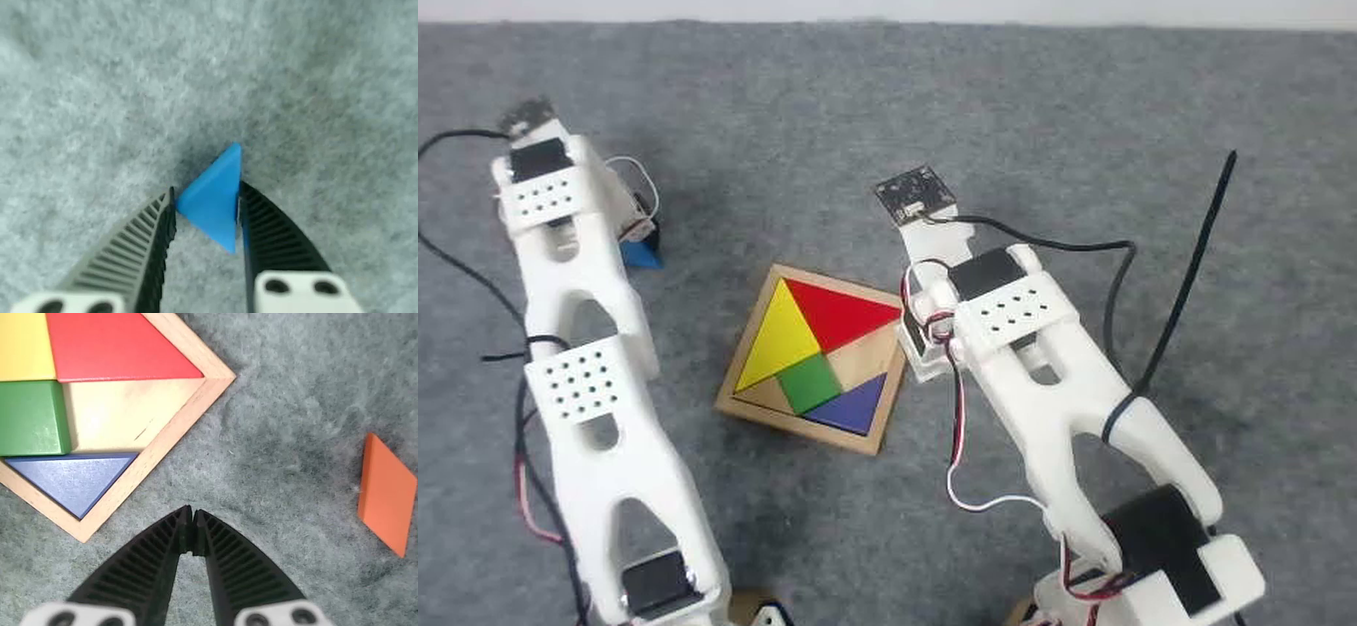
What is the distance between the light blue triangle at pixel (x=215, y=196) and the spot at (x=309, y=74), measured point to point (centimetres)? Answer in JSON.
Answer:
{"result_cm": 5.6}
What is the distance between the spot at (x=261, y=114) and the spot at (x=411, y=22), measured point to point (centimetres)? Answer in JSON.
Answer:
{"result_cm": 5.8}
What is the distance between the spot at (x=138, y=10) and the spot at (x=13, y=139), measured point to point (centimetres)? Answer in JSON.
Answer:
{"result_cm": 6.5}
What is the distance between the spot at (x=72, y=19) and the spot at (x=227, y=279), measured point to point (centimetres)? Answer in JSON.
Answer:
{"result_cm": 12.0}
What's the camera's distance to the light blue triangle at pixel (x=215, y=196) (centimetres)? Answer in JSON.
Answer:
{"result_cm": 11.4}
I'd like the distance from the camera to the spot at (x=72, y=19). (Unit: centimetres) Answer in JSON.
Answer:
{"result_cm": 9.6}
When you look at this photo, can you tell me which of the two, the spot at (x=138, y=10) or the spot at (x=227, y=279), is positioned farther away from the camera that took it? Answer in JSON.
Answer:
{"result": "spot at (x=227, y=279)"}
